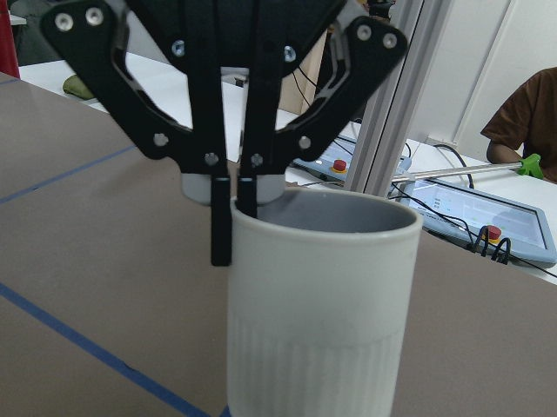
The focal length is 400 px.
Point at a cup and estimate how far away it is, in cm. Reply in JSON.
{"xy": [322, 268], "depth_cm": 14.1}
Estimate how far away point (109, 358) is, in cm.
35.6
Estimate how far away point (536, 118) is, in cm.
137.7
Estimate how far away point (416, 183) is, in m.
0.92
